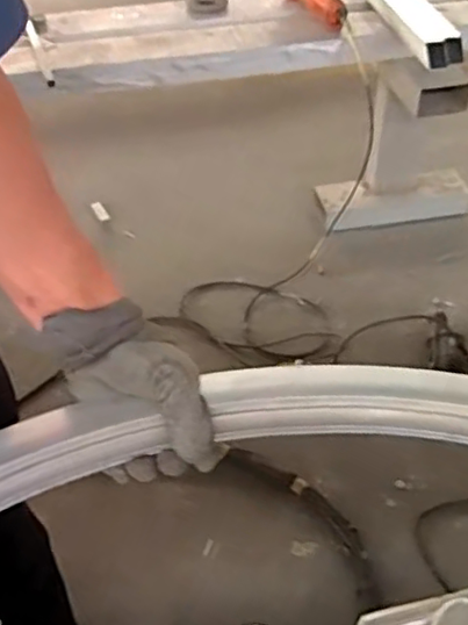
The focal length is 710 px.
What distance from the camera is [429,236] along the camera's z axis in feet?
6.282

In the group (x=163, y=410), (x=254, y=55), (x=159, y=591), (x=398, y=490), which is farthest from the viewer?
(x=254, y=55)

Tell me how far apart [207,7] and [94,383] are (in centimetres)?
139.6

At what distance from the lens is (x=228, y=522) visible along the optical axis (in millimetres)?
1248

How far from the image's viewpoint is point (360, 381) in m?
0.516

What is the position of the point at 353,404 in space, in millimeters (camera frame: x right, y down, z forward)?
(87, 67, 514)

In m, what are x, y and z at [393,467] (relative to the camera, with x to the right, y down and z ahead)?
(0.296, 0.289, 1.312)

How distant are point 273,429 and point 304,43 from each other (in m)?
1.199

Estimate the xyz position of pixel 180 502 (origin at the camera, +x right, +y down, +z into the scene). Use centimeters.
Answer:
(-9.7, 34.5, 128.0)

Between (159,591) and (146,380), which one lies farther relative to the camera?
(159,591)

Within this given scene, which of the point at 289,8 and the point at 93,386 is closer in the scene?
the point at 93,386

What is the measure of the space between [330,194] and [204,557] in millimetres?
1045

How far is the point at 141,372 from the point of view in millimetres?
489

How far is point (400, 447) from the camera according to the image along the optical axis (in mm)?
1328

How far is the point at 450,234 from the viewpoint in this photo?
1.923 metres

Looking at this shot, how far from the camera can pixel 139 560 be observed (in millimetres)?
1182

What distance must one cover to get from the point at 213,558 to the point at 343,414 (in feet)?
2.505

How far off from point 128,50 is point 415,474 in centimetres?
104.1

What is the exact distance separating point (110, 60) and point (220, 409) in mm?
1196

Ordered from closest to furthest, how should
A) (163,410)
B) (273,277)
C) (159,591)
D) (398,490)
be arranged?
(163,410) → (159,591) → (398,490) → (273,277)

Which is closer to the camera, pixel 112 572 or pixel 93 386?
pixel 93 386

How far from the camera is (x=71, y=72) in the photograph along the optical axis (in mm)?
1518

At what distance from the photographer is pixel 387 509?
1.264 metres
